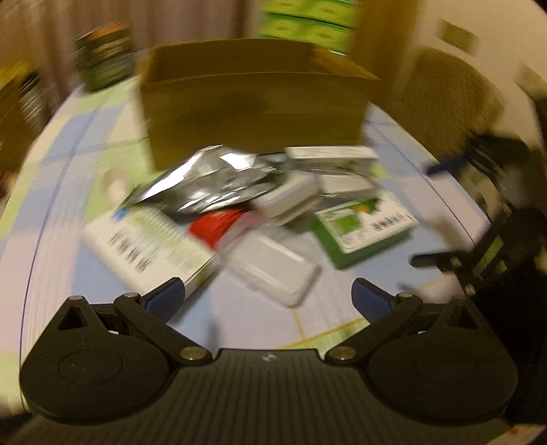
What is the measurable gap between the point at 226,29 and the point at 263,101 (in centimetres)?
139.5

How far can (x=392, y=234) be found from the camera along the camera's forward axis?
9.18 inches

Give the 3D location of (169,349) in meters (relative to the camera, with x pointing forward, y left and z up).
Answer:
(0.061, 0.028, -0.037)

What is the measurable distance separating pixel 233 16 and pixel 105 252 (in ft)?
5.167

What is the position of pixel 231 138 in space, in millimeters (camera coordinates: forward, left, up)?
(313, 49, 103)

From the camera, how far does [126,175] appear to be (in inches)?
11.68

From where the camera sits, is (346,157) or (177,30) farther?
(177,30)

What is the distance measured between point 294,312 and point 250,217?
9.8cm

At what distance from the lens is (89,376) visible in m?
0.043

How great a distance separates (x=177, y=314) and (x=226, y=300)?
0.043 metres

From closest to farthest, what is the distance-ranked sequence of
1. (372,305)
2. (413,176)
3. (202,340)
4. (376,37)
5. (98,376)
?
(98,376) < (372,305) < (202,340) < (413,176) < (376,37)

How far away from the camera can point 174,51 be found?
0.355 meters

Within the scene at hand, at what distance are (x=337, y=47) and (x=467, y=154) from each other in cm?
86.8

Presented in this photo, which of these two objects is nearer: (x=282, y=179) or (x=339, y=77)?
(x=282, y=179)

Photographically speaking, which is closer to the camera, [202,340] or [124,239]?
[202,340]

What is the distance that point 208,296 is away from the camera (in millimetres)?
203

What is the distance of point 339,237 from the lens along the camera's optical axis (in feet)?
0.730

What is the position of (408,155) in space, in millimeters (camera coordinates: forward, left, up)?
(401, -247, 114)

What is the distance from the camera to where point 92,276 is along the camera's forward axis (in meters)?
0.197

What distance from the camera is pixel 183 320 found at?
0.609 ft

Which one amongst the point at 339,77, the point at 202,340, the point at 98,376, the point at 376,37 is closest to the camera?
the point at 98,376

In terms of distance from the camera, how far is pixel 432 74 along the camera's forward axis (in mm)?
676

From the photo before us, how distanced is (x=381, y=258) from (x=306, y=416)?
0.774 ft
